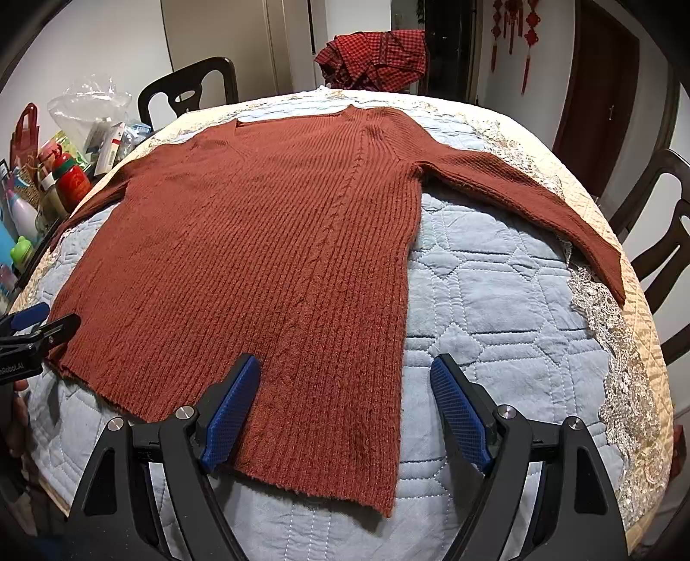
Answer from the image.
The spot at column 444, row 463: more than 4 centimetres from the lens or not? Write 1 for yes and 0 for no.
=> 1
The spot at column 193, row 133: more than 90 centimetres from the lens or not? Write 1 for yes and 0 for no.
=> 0
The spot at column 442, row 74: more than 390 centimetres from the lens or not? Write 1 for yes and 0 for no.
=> 0
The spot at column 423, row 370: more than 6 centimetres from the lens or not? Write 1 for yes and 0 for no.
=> 1
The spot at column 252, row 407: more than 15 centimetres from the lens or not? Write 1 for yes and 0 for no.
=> 0
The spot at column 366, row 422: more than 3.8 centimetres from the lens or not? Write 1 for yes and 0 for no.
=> 1
